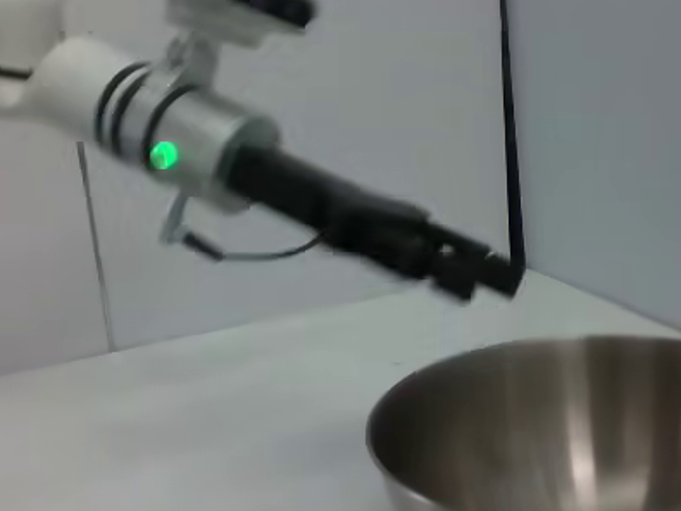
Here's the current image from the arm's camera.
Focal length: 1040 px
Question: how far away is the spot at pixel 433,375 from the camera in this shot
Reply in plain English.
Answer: Around 572 mm.

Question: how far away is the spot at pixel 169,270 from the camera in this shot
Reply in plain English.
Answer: Around 917 mm.

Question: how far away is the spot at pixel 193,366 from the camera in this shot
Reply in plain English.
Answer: Around 860 mm.

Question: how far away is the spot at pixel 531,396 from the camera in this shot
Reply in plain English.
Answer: Around 588 mm.

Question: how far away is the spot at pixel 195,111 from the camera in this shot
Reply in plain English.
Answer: Around 538 mm.

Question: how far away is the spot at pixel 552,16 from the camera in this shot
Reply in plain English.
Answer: Around 905 mm.

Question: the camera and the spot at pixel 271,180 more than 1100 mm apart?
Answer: no

